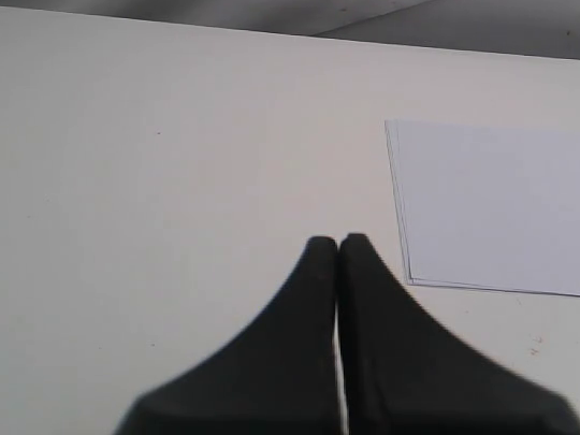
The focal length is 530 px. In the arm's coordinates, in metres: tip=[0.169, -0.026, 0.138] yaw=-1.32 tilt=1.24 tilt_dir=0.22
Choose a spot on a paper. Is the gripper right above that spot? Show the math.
Paper: pixel (546, 212)
Going straight down, the gripper lands: below the image
Error right in the image ≈ 0.184 m
Error up in the image ≈ 0.224 m
Image right, in the arm's axes = (cos(yaw), sin(yaw)) = (cos(-1.32), sin(-1.32)) = (0.248, -0.969)
Image up, in the arm's axes = (-sin(yaw), cos(yaw)) = (0.969, 0.248)
Move = error right × image right + error up × image up = 0.184 × (0.248, -0.969) + 0.224 × (0.969, 0.248) = (0.263, -0.123) m
Target = tip + move = (0.169, -0.026) + (0.263, -0.123) = (0.432, -0.149) m
Length of the move = √(0.263² + (-0.123)²) = 0.290 m
Lined up (within 0.02 m)? 0.290 ≥ 0.02, so no
